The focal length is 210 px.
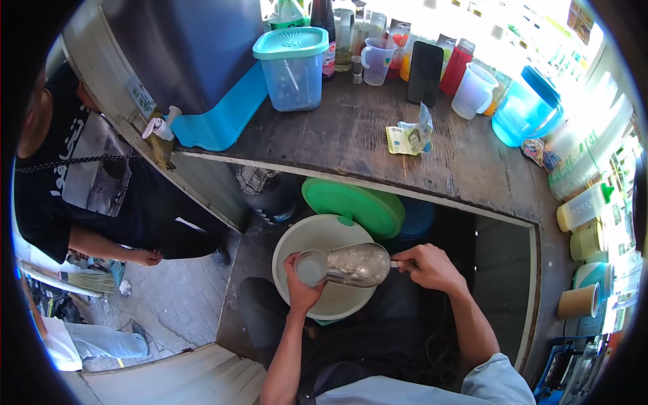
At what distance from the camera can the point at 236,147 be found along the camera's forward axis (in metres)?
0.378

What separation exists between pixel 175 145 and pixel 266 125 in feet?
0.789

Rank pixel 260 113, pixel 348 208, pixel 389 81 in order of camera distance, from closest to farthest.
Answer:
1. pixel 260 113
2. pixel 389 81
3. pixel 348 208

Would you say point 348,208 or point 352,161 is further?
point 348,208

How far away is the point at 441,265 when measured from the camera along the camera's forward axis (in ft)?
0.990

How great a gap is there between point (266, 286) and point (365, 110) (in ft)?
1.820

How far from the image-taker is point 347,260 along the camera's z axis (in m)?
0.442

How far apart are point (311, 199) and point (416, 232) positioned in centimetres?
41.4

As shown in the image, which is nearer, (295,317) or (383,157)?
(383,157)

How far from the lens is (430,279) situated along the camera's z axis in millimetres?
303

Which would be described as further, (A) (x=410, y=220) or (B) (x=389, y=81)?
(A) (x=410, y=220)

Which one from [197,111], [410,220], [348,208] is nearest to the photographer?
[197,111]

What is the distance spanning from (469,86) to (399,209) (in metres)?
0.392

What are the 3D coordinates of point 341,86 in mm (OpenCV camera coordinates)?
(26, -299, 464)

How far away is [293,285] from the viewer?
442 mm

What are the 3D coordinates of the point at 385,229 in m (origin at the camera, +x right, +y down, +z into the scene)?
(0.168, 0.076, 0.636)

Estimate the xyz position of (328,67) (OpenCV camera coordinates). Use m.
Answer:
(-0.007, -0.327, 0.421)

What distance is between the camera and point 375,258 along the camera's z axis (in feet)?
1.404

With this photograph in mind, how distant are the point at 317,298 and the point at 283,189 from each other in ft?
1.943

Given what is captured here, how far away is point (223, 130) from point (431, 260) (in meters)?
0.448

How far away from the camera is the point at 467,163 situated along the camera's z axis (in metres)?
0.372

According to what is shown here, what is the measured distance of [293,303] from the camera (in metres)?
0.437

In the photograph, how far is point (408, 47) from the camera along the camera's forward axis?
1.285ft
